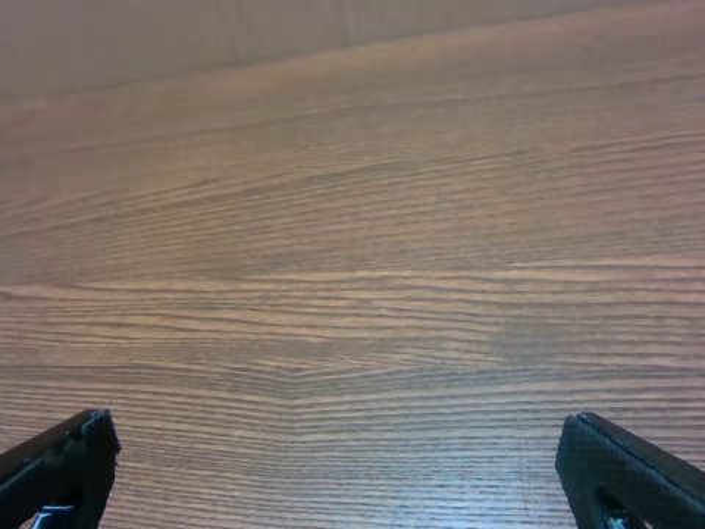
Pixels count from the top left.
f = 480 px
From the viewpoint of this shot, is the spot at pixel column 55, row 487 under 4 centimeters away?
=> no
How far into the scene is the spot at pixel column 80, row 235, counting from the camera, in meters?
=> Maybe 0.40 meters.
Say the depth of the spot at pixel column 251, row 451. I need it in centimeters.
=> Roughly 24 centimeters.
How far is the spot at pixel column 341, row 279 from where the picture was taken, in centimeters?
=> It's about 31 centimeters away.
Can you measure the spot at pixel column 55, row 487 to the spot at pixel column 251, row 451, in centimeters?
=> Roughly 18 centimeters.
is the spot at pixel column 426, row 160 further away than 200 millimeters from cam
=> yes
